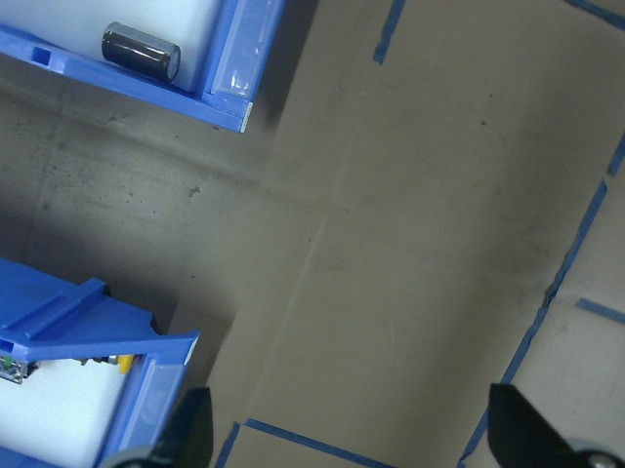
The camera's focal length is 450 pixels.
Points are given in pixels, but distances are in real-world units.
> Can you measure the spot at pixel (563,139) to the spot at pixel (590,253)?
113 millimeters
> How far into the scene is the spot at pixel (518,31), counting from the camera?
390 millimeters
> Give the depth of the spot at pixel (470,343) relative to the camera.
451 millimeters
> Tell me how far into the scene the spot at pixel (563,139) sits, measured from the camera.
410 millimeters
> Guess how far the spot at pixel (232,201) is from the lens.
421 millimeters
